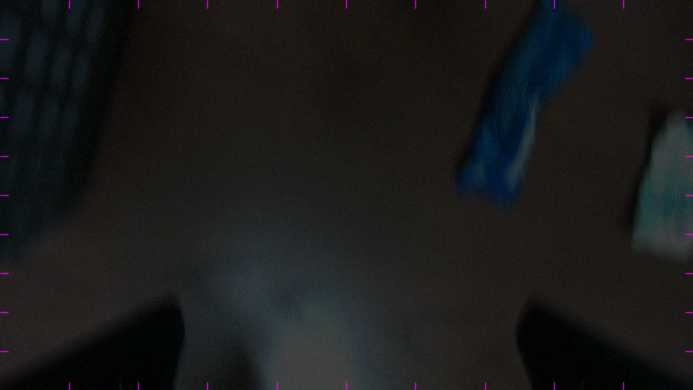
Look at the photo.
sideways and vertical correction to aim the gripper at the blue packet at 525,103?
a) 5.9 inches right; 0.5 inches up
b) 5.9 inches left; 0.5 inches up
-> a
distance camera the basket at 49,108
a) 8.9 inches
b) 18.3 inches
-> a
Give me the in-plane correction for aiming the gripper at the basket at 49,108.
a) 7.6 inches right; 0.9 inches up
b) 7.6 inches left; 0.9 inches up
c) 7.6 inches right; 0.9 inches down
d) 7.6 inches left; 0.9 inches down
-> b
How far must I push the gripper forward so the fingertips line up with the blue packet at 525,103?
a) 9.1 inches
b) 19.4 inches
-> a
